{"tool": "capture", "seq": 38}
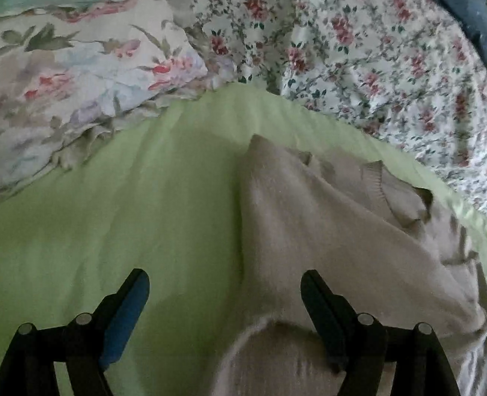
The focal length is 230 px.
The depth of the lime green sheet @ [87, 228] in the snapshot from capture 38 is 16 centimeters.
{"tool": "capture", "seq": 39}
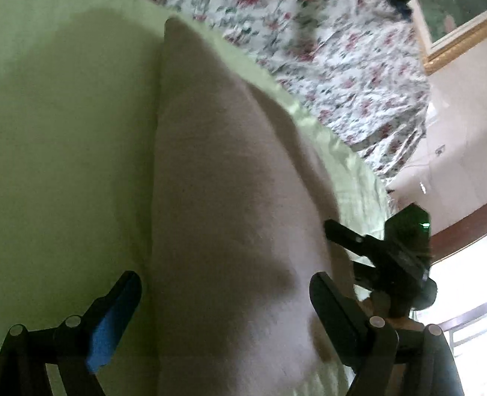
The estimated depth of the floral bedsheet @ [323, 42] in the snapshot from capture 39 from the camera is 32 centimeters.
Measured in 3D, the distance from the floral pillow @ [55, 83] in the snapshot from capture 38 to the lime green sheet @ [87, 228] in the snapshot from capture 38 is 16 centimeters.
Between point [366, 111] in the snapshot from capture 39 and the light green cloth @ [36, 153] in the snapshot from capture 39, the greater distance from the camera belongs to point [366, 111] in the snapshot from capture 39.
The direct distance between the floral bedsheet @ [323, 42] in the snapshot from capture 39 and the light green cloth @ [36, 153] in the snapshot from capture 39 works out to 42 centimeters.
